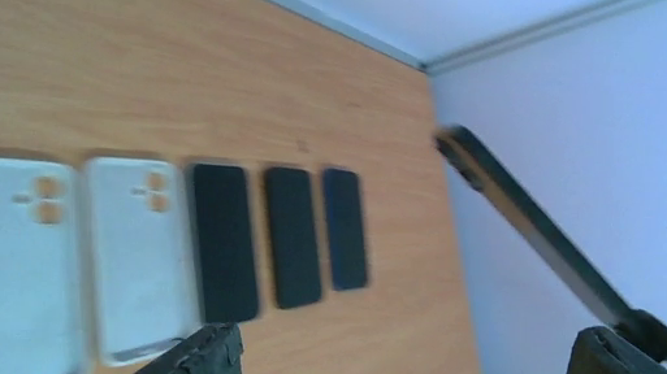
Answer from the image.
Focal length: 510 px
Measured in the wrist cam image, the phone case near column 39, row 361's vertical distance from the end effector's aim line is 17.2cm down.
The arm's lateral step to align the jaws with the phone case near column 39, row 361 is 23.0cm to the left.
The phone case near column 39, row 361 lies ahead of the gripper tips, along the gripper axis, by 15.7cm.
